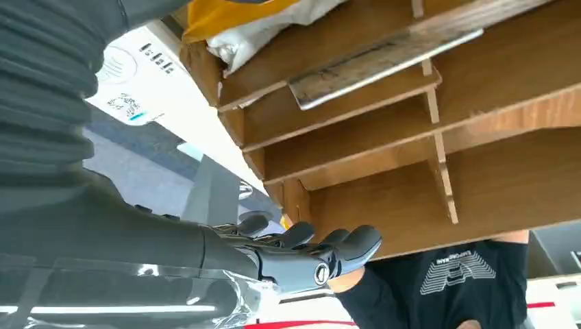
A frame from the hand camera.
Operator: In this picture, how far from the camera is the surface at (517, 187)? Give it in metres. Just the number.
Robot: 0.187
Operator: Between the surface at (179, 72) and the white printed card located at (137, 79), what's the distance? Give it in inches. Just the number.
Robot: 1.1
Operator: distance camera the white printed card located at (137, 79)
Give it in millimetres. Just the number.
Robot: 197
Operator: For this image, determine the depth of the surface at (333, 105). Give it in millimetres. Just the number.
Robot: 153
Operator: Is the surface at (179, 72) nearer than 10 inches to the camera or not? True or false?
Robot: true
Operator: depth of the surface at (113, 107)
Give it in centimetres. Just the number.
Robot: 21.4
